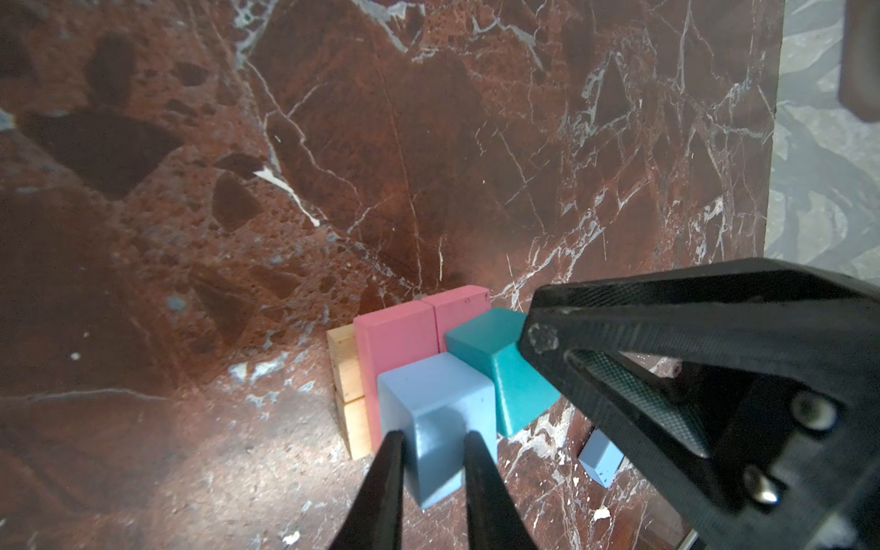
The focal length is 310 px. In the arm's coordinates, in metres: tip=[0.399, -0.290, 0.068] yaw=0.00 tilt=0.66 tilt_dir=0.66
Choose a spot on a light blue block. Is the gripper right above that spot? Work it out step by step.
Light blue block: at (600, 457)
Where the gripper would land: (435, 452)
Gap right in the picture ≈ 0.171 m
Gap up in the picture ≈ -0.086 m
Picture right, in the arm's axes = (cos(yaw), sin(yaw)) = (cos(0.00), sin(0.00)) = (1.000, 0.000)
Picture up, in the arm's axes = (-sin(yaw), cos(yaw)) = (0.000, 1.000)
Move = gap right × picture right + gap up × picture up = 0.171 × (1.000, 0.000) + (-0.086) × (0.000, 1.000) = (0.171, -0.086) m
Target = tip + move = (0.399, -0.290) + (0.171, -0.086) = (0.570, -0.376) m
Distance to move = √(0.171² + (-0.086)²) = 0.191 m
Lined up (within 0.02 m)? 0.191 ≥ 0.02, so no
